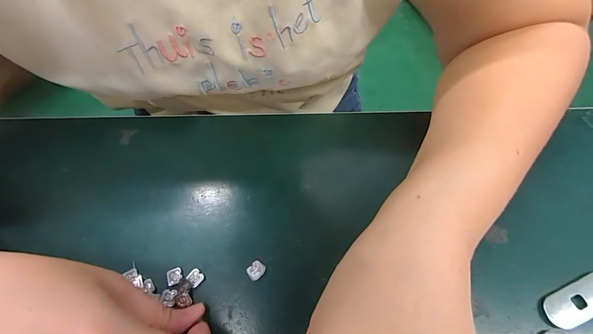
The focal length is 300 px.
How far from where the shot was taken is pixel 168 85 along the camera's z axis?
242 mm

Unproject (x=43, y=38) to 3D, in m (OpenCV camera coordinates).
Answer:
(-0.173, -0.088, 0.203)

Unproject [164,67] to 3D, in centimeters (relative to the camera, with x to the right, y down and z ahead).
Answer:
(-10.2, -7.7, 23.0)

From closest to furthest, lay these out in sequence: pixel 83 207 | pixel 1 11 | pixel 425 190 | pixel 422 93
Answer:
1. pixel 425 190
2. pixel 1 11
3. pixel 83 207
4. pixel 422 93

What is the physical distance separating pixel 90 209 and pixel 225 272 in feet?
0.408

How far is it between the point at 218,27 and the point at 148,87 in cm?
7.7

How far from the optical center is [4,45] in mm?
202

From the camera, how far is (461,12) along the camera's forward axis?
0.224 m

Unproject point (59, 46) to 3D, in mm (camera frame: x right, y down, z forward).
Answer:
(-165, -83, 207)

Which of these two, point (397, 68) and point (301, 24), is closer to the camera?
point (301, 24)

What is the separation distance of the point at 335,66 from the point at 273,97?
0.281 feet

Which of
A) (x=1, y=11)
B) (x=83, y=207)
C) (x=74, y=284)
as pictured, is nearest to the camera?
(x=74, y=284)

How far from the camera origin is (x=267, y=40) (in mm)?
205

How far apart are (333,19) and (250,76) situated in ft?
0.252

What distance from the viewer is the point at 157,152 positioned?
0.258m

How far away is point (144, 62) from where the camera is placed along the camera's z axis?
22.0cm

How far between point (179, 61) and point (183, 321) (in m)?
0.183

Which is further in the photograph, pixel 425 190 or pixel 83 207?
pixel 83 207

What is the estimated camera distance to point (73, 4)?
17.5cm

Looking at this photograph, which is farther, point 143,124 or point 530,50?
point 143,124

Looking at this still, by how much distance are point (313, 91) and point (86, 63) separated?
19.6 cm

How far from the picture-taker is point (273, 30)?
19.9cm

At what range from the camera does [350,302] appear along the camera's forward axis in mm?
96
